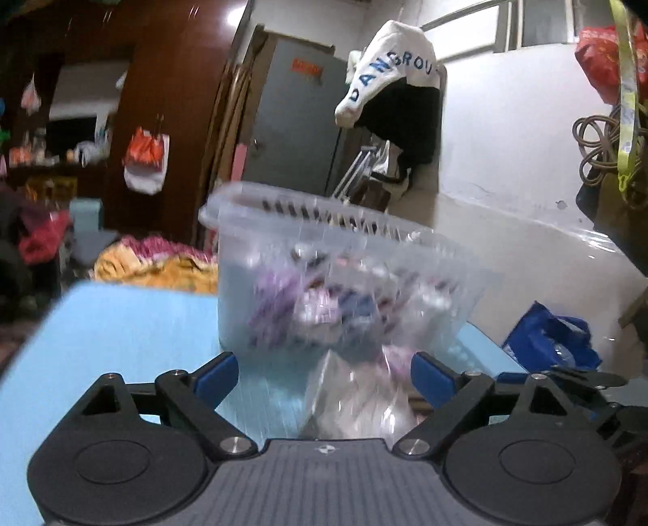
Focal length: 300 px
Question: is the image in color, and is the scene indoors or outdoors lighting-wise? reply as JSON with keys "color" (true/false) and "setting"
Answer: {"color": true, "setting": "indoors"}

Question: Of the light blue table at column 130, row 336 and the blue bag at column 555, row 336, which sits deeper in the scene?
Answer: The blue bag

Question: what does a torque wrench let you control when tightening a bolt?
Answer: The tightening torque applied

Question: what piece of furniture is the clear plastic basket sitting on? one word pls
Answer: Table

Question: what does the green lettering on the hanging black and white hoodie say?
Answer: The lettering on it is blue, not green, and it reads "DANGEROUS".

